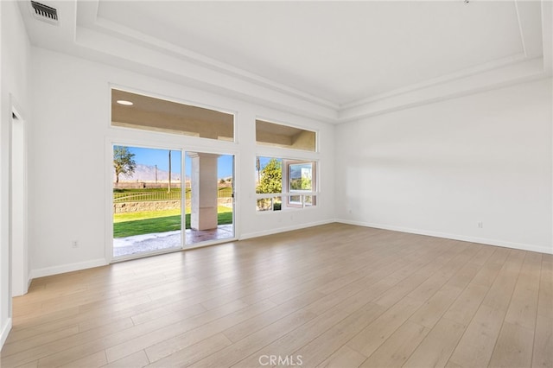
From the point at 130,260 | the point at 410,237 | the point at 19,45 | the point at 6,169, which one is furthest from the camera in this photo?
the point at 410,237

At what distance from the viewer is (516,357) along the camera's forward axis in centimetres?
184

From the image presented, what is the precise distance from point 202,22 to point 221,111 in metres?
2.05

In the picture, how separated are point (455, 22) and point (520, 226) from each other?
13.1 feet

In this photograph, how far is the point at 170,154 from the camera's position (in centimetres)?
467

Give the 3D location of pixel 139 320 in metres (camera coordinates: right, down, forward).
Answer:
(-1.29, 1.29, 2.31)

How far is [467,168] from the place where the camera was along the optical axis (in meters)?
5.36

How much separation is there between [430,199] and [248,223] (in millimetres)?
4402

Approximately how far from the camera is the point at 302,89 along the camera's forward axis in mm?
5988

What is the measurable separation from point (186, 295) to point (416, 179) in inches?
228

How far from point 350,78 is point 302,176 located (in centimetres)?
298

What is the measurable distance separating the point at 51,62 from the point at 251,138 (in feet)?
11.7

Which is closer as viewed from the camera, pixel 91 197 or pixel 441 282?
pixel 441 282

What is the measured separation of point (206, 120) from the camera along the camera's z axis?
5.17 meters

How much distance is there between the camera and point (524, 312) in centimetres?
246

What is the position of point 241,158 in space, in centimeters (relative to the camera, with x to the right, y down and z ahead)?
(-81, -59, 569)

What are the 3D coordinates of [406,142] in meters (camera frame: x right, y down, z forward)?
(3.35, -1.08, 6.32)

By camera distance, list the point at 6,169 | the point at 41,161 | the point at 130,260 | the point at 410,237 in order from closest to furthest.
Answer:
the point at 6,169, the point at 41,161, the point at 130,260, the point at 410,237

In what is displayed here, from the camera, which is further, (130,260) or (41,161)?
(130,260)

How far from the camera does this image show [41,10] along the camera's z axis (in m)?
2.72

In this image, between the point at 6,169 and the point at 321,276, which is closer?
the point at 6,169

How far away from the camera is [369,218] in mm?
7078

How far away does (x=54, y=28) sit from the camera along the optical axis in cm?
304
